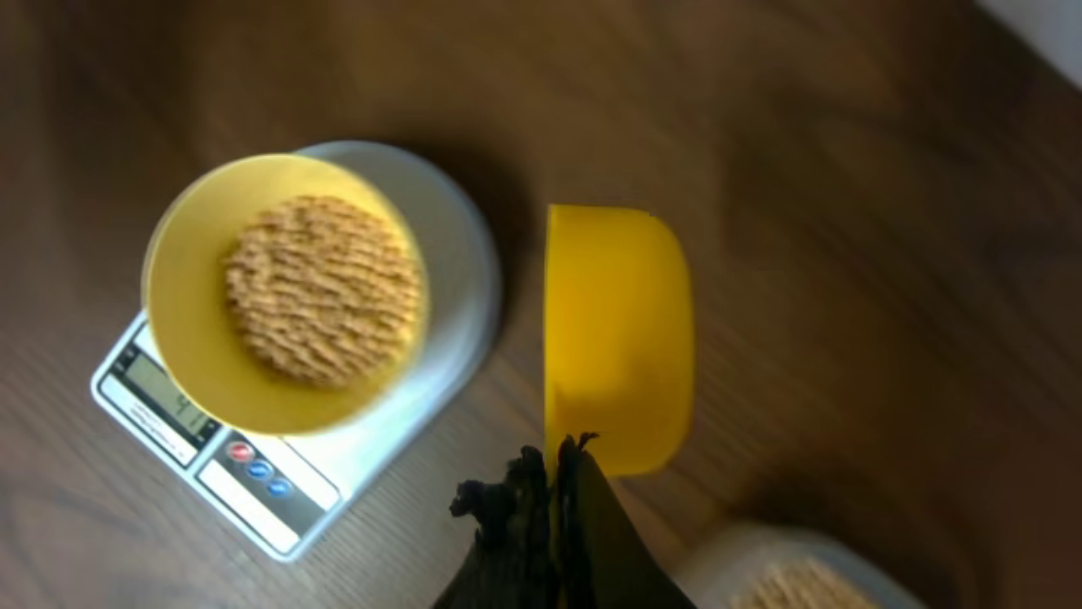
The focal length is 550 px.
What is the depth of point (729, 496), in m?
0.314
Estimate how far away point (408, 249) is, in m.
0.224
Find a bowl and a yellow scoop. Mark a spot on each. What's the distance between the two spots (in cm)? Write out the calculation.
Bowl: pixel (261, 403), depth ≈ 24.7 cm
Yellow scoop: pixel (617, 286), depth ≈ 12.1 cm
Offset in the image plane ≈ 15.1 cm
Depth offset = 24.7 - 12.1 = 12.6 cm
Total distance = √(offset in the image plane² + depth offset²) = √(15.1² + 12.6²) = 19.7 cm
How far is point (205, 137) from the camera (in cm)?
30.6
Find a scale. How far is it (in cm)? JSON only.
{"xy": [279, 482], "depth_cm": 29.7}
